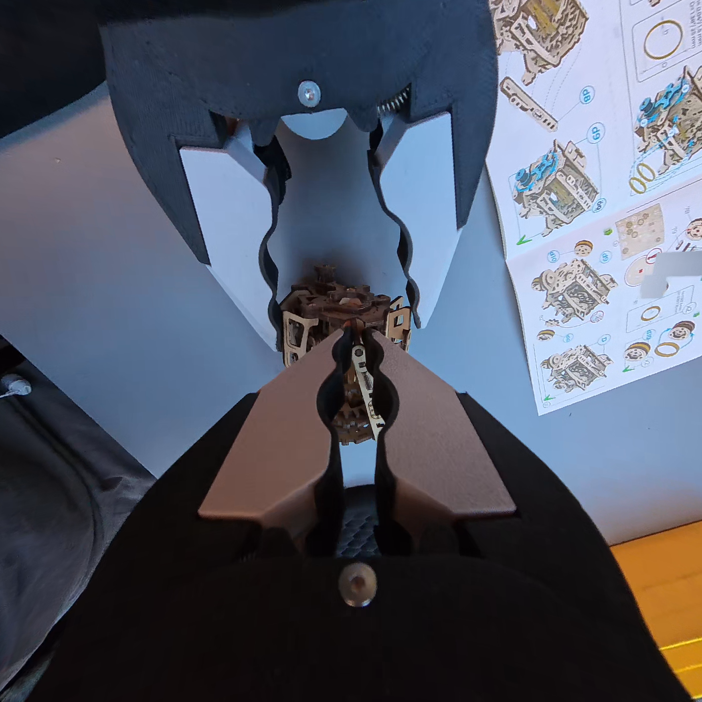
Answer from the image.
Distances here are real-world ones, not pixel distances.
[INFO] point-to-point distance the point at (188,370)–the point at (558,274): 27 cm
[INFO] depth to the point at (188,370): 25 cm
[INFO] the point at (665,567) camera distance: 35 cm
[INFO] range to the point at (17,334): 23 cm
